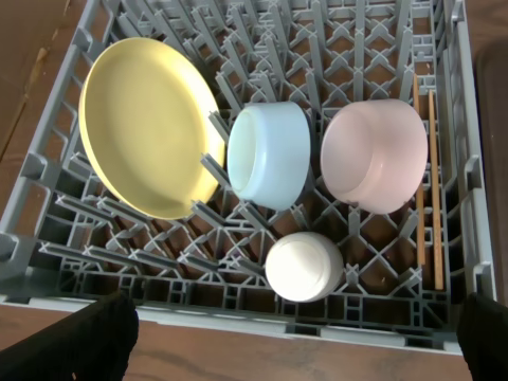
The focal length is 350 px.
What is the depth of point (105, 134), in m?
0.309
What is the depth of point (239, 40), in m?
0.507
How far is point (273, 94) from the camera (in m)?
0.450
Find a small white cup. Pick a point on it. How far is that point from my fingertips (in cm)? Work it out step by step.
Where the fingertips would meet: at (289, 312), depth ~ 9.5 cm
Small white cup: at (306, 268), depth ~ 29.1 cm
Ahead = object depth - fingertip depth = 29.1 - 9.5 = 19.6 cm
Right of the fingertips ~ 1.3 cm
Down from the fingertips ~ 3.2 cm
Total distance = sqrt(ahead**2 + right**2 + down**2) = sqrt(19.6**2 + 1.3**2 + 3.2**2) = 19.9 cm
